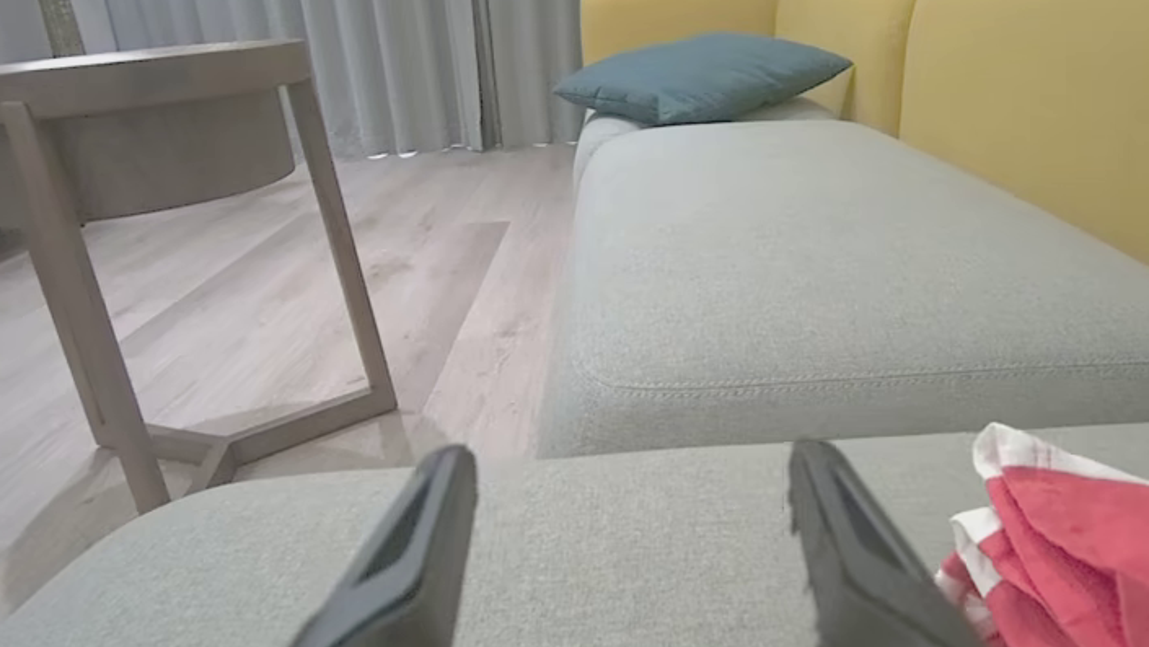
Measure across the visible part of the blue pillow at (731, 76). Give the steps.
Physical size: about 65.0 cm
Edge pixels: (556, 88), (850, 68)
Size in pixels = sqrt((850 - 556)^2 + (88 - 68)^2) = 295 px
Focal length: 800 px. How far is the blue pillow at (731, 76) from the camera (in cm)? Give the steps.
Distance from the camera = focal length * physical size / size in pixels = 800 * 65.0 / 295 = 176.3 cm
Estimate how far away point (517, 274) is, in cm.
191.5
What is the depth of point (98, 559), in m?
0.39
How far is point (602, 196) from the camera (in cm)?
108.7
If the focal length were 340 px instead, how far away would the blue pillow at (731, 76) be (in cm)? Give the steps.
Distance from the camera = focal length * physical size / size in pixels = 340 * 65.0 / 295 = 74.9 cm
